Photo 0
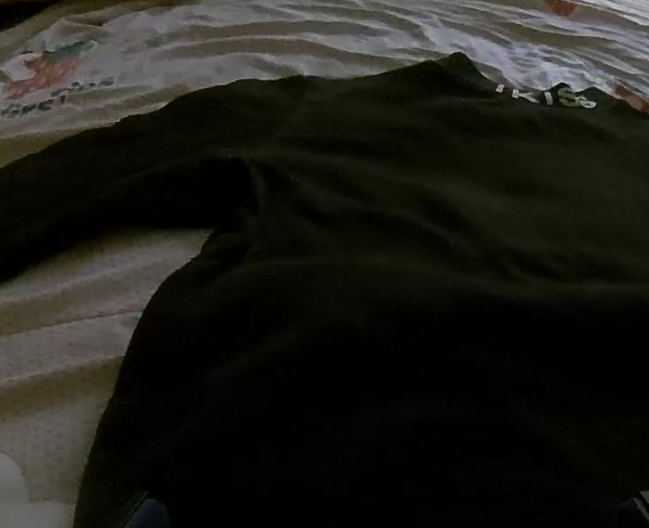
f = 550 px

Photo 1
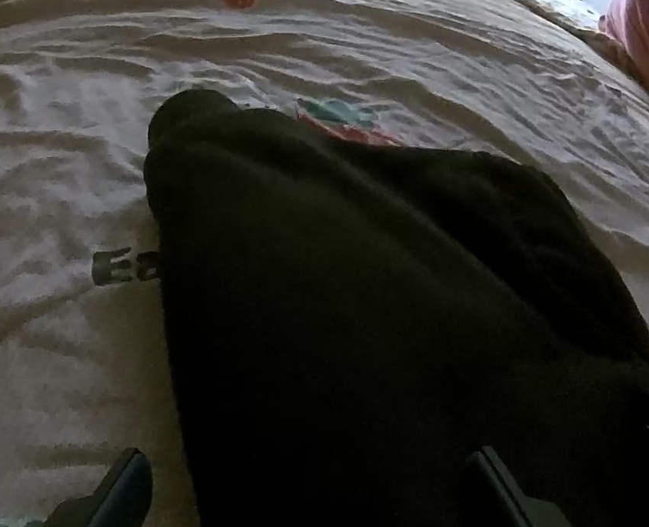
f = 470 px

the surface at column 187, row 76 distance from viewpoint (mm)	324
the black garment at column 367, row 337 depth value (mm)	133
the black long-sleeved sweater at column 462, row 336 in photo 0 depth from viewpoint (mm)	207
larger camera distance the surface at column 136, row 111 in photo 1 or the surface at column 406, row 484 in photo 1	surface at column 136, row 111 in photo 1
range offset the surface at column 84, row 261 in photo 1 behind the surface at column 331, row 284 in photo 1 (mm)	52
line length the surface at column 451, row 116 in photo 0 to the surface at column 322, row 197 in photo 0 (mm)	141
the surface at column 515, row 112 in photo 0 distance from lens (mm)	380
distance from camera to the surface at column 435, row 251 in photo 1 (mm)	171
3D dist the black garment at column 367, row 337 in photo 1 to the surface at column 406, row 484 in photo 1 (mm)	43
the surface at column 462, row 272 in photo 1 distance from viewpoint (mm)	166
